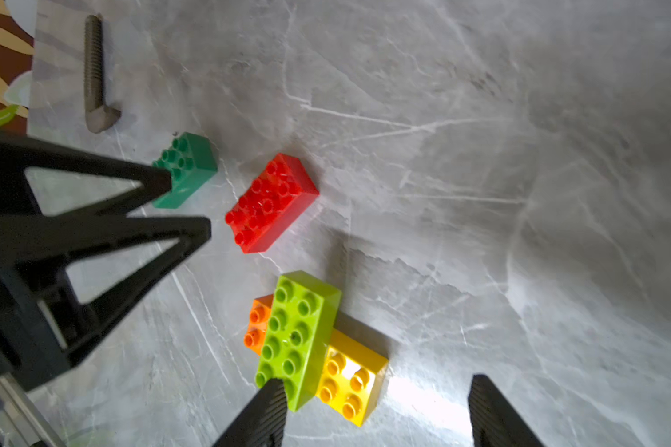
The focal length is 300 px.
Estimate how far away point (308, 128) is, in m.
0.207
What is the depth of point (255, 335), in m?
0.198
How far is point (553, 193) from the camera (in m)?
0.143
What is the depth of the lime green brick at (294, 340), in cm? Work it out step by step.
Real size ≈ 3.6 cm
Opposite edges: (266, 333), (327, 348)
Size in the image = √((327 - 266)² + (348 - 333)²) = 63 px
Depth = focal length × real size / size in the image = 300 × 3.6 / 63 = 17.1 cm
